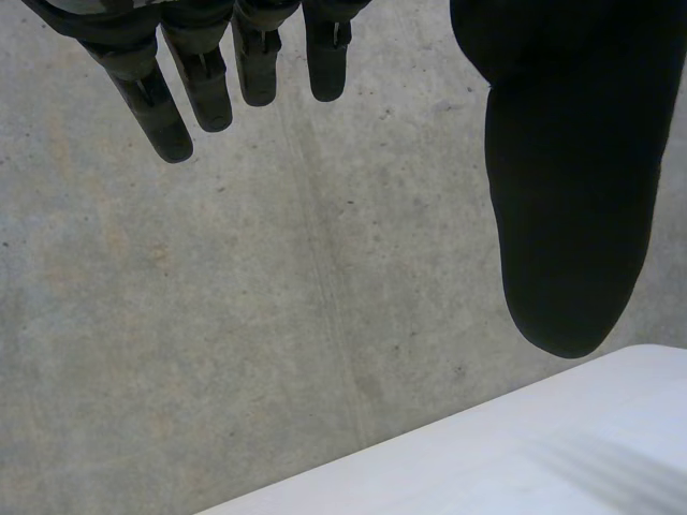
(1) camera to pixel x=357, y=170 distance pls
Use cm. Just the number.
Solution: 74.5
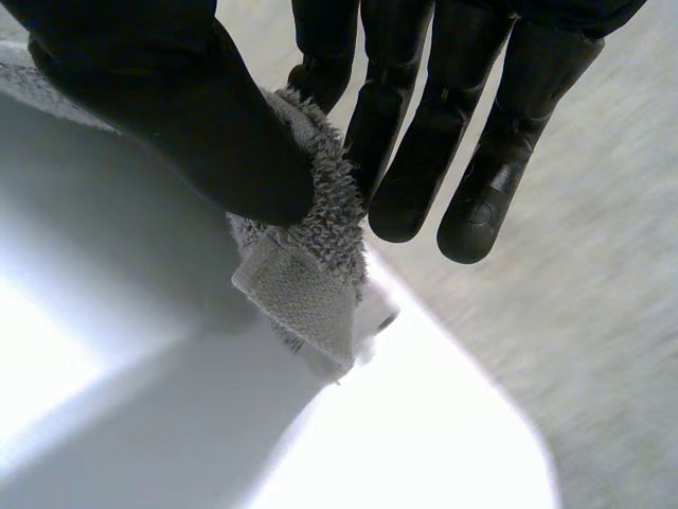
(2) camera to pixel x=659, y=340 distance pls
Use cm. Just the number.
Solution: 51.0
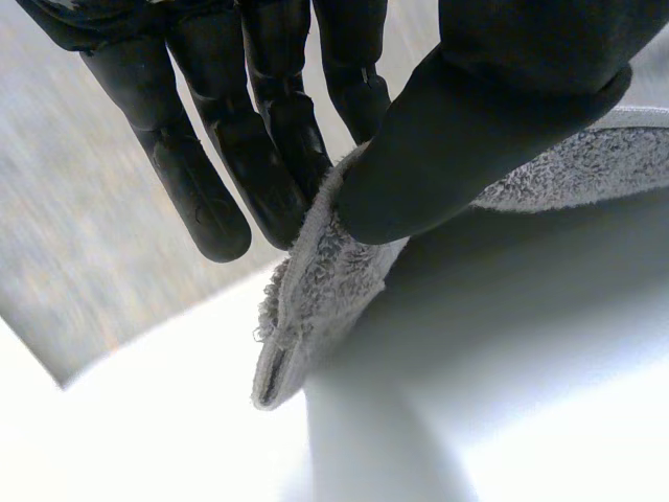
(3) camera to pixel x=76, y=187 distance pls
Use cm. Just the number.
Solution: 52.6
